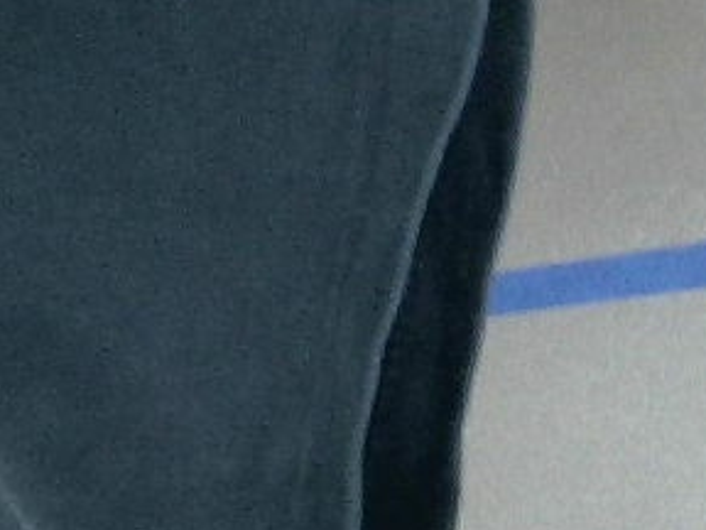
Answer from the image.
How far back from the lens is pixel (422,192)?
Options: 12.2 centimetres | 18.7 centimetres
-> 18.7 centimetres
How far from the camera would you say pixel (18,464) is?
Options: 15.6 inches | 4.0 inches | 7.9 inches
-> 7.9 inches
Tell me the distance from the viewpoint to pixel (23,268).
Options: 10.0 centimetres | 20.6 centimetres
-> 20.6 centimetres
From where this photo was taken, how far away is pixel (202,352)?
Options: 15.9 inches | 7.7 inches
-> 7.7 inches
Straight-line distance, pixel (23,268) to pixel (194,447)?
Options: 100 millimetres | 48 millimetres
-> 48 millimetres
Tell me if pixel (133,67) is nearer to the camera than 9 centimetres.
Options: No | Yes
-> No
